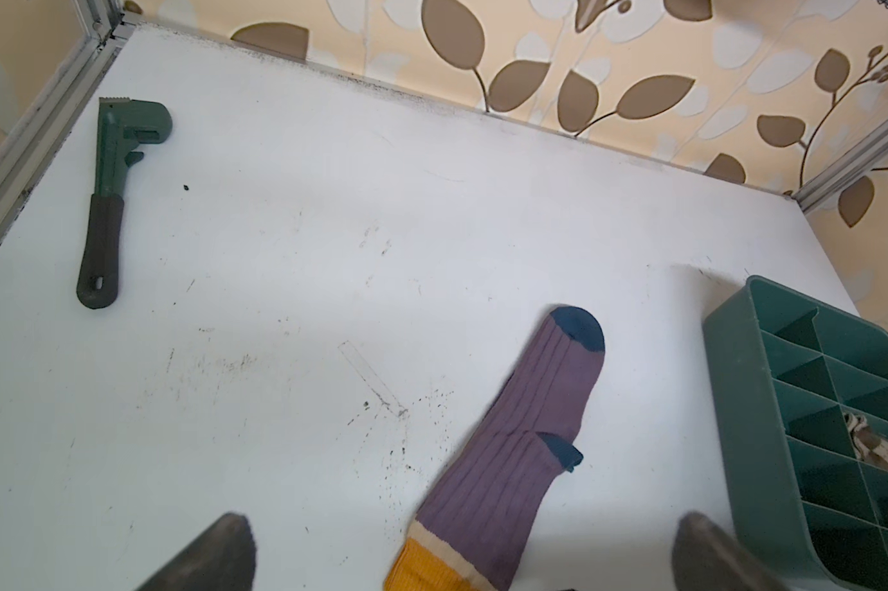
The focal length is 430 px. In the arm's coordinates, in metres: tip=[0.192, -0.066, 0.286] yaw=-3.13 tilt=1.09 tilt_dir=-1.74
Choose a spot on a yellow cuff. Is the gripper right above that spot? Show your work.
Yellow cuff: pixel (431, 590)
Where the gripper would land: (333, 589)
Gap right in the picture ~ 0.071 m
Gap up in the picture ~ -0.001 m
Picture right, in the arm's axes = (cos(yaw), sin(yaw)) = (cos(-3.13), sin(-3.13)) = (-1.000, -0.012)
Picture up, in the arm's axes = (-sin(yaw), cos(yaw)) = (0.012, -1.000)
Move = gap right * picture right + gap up * picture up = 0.071 * (-1.000, -0.012) + (-0.001) * (0.012, -1.000) = (-0.071, 0.000) m
New position = tip + move = (0.192, -0.066) + (-0.071, 0.000) = (0.121, -0.066) m
Distance to move = sqrt((-0.071)**2 + 0.000**2) = 0.071 m
Lined up (within 0.02 m)? 0.071 >= 0.02, so no
